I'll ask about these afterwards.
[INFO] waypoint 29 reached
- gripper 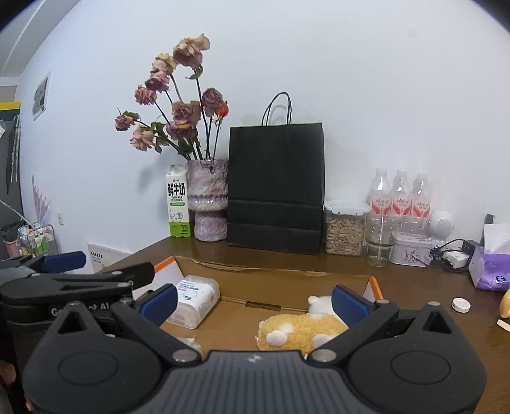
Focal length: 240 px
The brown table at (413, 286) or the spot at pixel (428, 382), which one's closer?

spot at pixel (428, 382)

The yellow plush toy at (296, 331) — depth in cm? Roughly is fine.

24

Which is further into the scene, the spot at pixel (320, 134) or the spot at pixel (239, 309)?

spot at pixel (320, 134)

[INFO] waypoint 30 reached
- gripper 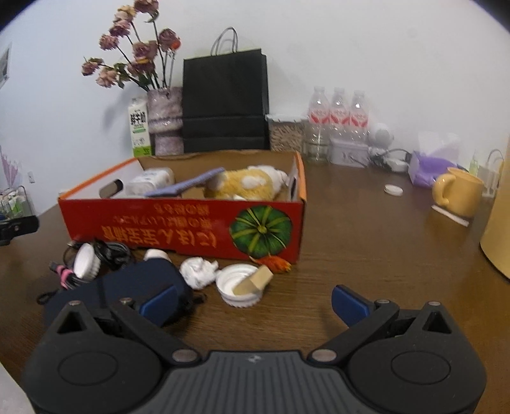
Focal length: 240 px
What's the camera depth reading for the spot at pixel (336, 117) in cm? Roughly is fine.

62

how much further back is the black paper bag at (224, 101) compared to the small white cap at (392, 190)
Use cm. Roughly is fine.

18

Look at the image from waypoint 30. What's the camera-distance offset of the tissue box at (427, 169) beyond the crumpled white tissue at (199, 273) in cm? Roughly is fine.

24

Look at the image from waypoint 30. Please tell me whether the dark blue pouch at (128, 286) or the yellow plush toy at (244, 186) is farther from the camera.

yellow plush toy

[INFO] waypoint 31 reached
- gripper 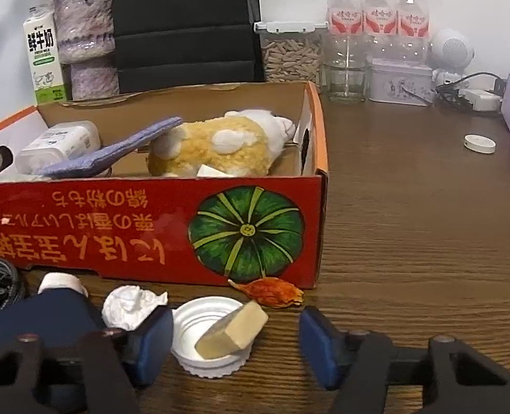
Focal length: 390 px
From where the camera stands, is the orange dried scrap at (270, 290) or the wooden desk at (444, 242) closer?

orange dried scrap

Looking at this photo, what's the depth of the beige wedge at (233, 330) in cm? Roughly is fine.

15

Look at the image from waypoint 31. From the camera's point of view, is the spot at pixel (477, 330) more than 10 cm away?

yes

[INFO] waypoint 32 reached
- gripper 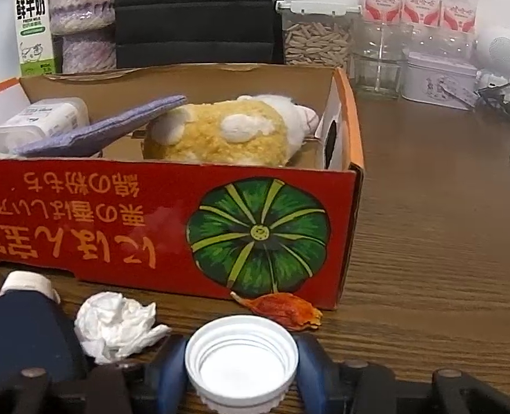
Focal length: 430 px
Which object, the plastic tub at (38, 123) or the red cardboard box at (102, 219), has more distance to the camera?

plastic tub

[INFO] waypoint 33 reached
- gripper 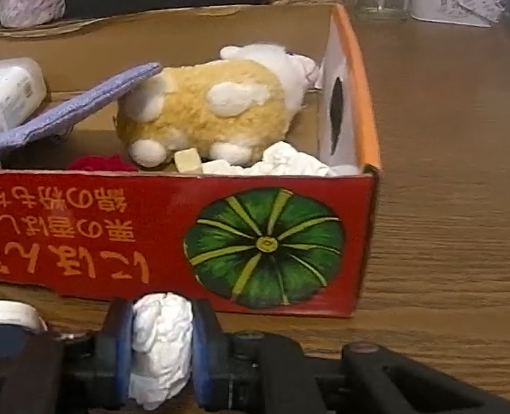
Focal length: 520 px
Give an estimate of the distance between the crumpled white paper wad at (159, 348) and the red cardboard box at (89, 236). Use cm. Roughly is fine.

9

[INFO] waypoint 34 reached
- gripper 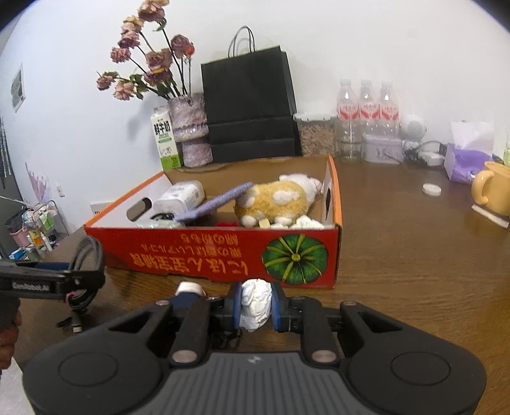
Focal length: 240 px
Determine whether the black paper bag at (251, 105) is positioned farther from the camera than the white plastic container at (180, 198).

yes

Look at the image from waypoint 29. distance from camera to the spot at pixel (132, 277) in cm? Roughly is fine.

15

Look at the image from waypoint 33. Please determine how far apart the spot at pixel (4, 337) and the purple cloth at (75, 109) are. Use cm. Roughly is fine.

12

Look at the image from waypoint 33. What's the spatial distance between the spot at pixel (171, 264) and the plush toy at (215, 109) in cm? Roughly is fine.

10

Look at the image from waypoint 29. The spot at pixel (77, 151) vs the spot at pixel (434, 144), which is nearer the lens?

spot at pixel (434, 144)

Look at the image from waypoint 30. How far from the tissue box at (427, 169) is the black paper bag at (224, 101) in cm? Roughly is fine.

57

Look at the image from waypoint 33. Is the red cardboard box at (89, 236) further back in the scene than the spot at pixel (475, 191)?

no

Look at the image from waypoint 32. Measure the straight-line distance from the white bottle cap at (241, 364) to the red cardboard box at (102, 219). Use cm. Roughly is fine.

10

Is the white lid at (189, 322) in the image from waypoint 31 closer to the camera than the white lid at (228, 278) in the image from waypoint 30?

yes

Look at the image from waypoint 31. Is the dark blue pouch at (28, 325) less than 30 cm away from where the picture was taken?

yes

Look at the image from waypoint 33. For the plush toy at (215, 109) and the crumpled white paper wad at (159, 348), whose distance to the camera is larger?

plush toy

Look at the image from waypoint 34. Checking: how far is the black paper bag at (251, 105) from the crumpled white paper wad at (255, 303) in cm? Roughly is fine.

60

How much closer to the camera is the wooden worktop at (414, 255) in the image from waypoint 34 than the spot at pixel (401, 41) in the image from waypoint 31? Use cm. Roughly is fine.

36

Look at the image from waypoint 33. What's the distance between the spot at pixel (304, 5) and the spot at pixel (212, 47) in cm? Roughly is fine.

8

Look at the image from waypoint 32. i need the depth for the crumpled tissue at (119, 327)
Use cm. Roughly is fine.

16

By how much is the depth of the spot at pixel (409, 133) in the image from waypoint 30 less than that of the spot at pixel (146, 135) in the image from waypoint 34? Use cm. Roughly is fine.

24

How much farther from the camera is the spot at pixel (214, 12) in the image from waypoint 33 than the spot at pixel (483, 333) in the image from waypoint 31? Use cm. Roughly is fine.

19

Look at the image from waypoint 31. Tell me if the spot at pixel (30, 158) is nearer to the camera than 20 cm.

no

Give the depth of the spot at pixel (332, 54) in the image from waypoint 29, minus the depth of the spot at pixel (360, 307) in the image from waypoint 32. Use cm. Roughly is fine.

33

